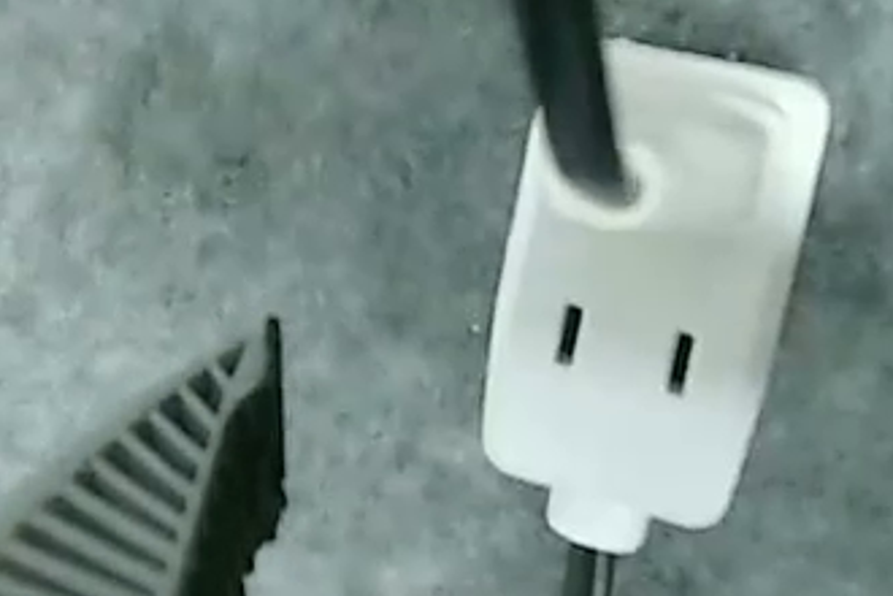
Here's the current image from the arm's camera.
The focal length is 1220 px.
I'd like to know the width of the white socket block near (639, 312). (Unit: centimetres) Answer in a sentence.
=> A gripper closing on the white socket block near (639, 312) needs an opening of about 3.3 centimeters.
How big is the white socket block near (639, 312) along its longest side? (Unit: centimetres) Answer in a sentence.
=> Taking its longest dimension, the white socket block near (639, 312) measures about 6.2 centimeters.
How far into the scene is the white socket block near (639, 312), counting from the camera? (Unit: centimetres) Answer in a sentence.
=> The camera depth at the white socket block near (639, 312) is 14.4 centimeters.
